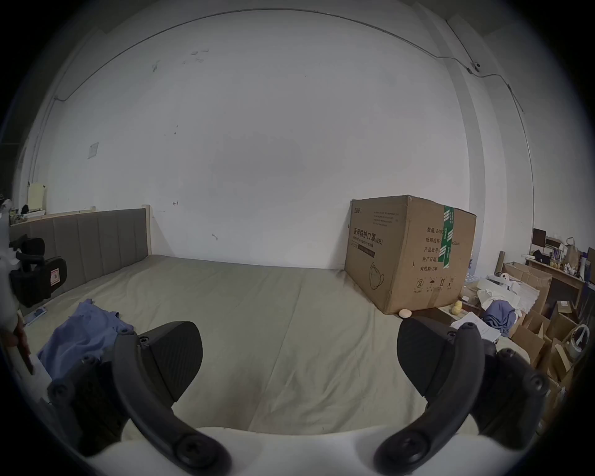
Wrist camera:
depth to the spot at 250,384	0.30 m
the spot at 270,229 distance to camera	1.16 m
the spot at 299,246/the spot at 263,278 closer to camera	The spot at 263,278
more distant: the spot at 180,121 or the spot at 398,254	The spot at 180,121
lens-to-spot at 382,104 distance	1.05 m
